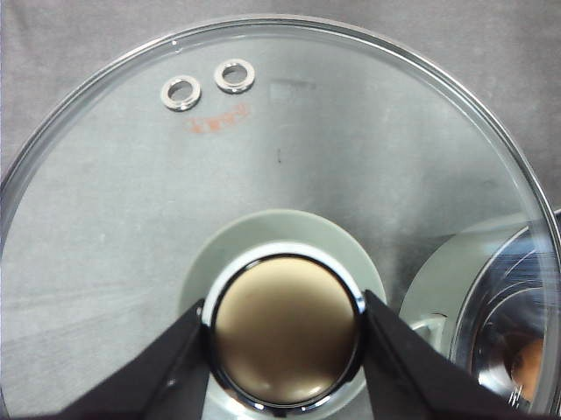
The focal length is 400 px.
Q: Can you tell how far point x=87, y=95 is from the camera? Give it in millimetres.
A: 160 mm.
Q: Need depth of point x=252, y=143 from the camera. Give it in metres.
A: 0.424 m.
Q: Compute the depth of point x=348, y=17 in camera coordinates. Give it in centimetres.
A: 44.3 cm.
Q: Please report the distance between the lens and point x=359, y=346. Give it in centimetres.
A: 10.5 cm.
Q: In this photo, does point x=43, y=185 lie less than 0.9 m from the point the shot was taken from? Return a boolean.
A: True
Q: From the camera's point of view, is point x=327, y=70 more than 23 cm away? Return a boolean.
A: True
